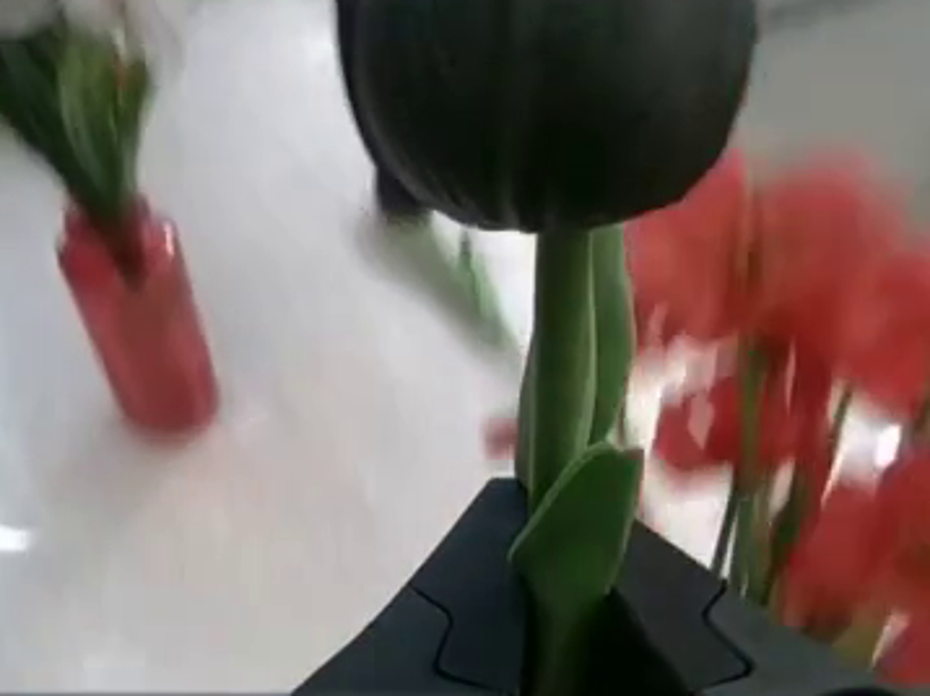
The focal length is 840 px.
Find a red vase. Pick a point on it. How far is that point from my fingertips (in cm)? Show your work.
Where the fingertips would meet: pixel (557, 528), depth ~ 10.9 cm
Red vase: pixel (128, 281), depth ~ 36.0 cm
Ahead = object depth - fingertip depth = 36.0 - 10.9 = 25.1 cm
Right of the fingertips ~ -16.0 cm
Down from the fingertips ~ -6.3 cm
Distance = sqrt(ahead**2 + right**2 + down**2) = sqrt(25.1**2 + (-16.0)**2 + (-6.3)**2) = 30.4 cm
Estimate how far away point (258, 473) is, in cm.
44.4
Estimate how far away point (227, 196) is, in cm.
58.6
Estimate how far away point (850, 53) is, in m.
2.486
